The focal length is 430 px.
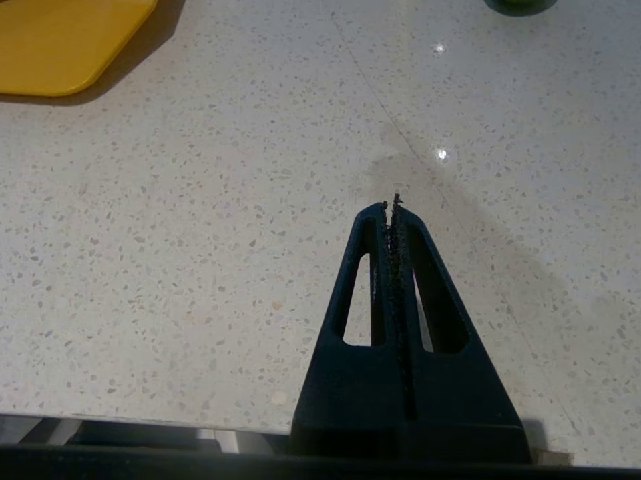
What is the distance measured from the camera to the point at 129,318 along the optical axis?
0.229m

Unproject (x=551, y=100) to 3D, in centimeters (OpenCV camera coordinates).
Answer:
(16.0, -9.7, 28.7)

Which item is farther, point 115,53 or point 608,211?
point 115,53

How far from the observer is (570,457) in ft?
0.640

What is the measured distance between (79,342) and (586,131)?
0.331m

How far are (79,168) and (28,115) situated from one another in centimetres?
6.0

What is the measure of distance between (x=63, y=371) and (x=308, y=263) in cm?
13.4

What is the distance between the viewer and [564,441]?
0.198 metres

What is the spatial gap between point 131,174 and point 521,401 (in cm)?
25.4

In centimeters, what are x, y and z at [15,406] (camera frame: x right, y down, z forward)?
(-14.7, 8.0, 21.2)

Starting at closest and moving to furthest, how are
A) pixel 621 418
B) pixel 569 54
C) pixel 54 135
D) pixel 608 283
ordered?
pixel 621 418, pixel 608 283, pixel 54 135, pixel 569 54

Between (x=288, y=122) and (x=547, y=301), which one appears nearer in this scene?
(x=547, y=301)

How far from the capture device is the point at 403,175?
0.263m

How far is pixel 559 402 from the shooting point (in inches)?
8.08

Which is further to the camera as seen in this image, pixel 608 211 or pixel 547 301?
pixel 608 211

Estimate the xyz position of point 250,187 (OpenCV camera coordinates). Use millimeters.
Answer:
(-42, -32, 261)

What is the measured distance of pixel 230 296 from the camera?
0.233 m

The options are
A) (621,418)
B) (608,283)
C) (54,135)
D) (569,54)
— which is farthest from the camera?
(569,54)

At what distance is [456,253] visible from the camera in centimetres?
24.0

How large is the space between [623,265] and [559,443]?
109mm

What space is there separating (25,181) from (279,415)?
207mm

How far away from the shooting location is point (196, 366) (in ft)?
0.714

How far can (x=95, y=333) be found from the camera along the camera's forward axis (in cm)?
22.6
